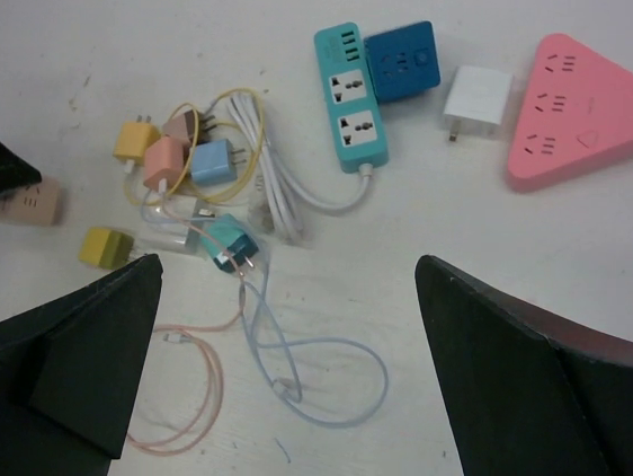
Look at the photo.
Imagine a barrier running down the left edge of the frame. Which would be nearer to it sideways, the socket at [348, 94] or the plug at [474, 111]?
The socket.
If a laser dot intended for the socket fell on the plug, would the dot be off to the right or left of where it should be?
Right.
